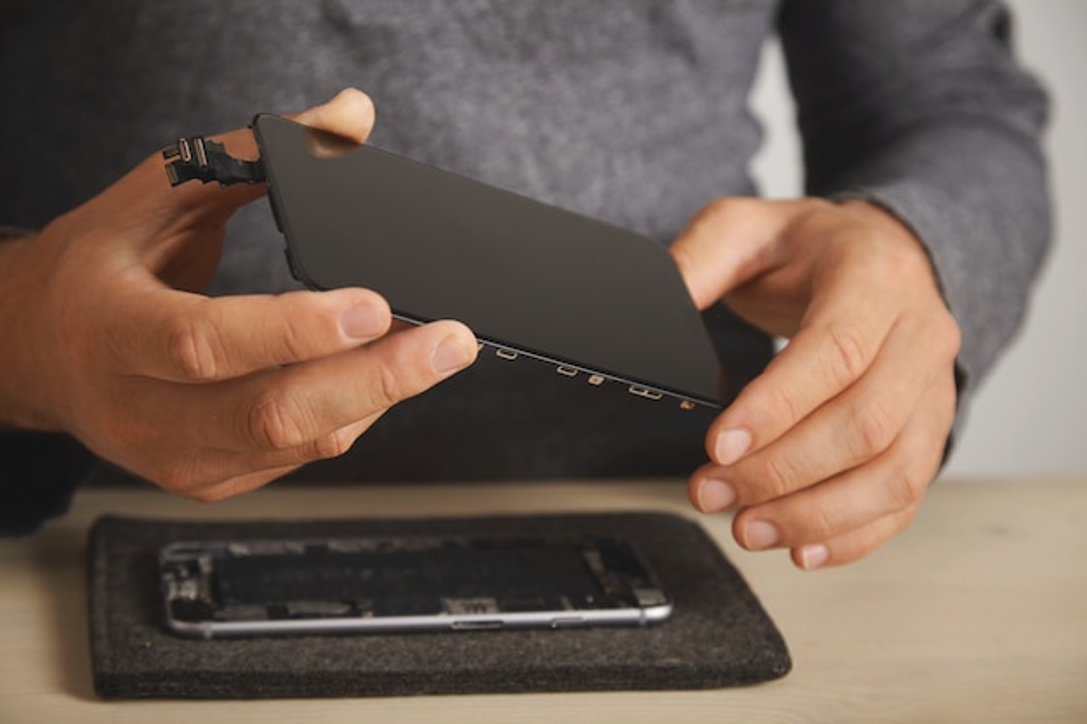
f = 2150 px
The object referred to as the silver phone frame is roughly 13.5 centimeters long.
Along the camera's viewing axis, the gray felt mat is 56.1 centimeters out.
The estimated length of the gray felt mat is 17.9 centimeters.
